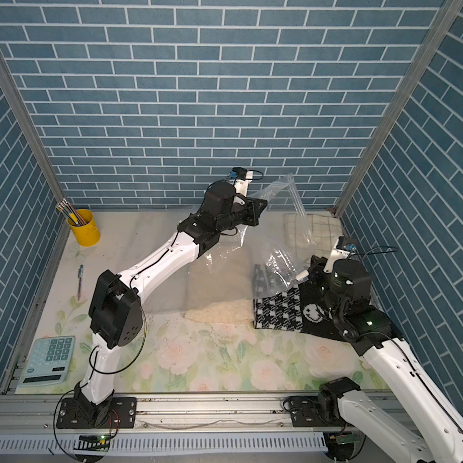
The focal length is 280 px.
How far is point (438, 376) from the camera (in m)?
0.77
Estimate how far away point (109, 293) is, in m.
0.53
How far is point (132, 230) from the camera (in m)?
1.15
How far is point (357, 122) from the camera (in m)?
0.96
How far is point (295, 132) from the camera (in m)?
0.99
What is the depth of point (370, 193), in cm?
106.5
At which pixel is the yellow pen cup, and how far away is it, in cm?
(87, 235), 105.8 cm
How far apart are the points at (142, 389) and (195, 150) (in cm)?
79.1
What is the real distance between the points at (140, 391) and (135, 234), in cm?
56.7
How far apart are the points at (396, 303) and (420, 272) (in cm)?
15.3
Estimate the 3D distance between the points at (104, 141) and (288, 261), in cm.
74.4
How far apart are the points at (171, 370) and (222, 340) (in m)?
0.17
